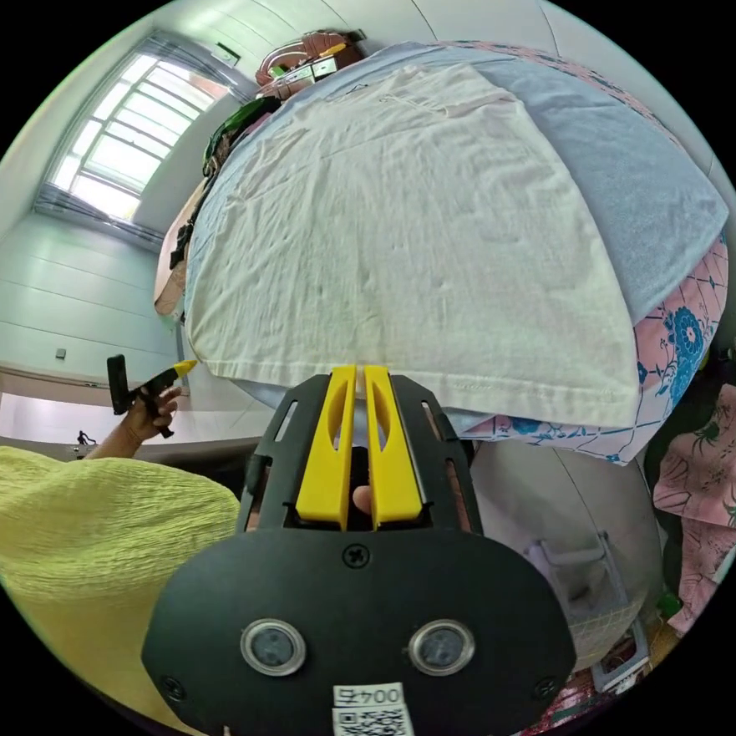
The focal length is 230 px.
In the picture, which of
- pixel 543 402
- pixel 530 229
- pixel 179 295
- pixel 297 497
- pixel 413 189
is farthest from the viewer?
pixel 179 295

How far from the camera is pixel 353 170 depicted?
284 millimetres

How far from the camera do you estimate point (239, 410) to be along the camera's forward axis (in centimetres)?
181.4

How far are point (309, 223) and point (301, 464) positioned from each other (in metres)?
0.340

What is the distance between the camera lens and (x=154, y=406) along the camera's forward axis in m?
0.367

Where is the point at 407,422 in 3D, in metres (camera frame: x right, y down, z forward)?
(0.015, 0.020, 0.085)

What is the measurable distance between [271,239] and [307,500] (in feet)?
1.333

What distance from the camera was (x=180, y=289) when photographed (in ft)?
5.104

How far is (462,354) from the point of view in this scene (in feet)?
0.603

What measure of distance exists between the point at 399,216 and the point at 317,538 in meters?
0.289

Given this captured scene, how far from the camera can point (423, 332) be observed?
0.204 m

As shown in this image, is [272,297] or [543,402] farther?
[272,297]

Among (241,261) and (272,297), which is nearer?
(272,297)

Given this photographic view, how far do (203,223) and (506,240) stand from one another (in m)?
0.852

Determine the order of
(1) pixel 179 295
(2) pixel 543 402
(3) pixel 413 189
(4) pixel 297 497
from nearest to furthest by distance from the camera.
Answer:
(4) pixel 297 497, (2) pixel 543 402, (3) pixel 413 189, (1) pixel 179 295

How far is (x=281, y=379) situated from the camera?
0.269 metres

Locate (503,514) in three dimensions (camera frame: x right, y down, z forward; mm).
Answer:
(640, 670, 855)

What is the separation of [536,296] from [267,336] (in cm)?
31.0

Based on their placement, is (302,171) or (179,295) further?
(179,295)

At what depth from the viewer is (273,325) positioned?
298mm

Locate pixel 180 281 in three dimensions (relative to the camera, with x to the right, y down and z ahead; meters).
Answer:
(-1.574, -0.757, 1.519)

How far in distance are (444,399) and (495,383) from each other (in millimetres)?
43

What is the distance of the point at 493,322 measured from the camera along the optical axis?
0.177m
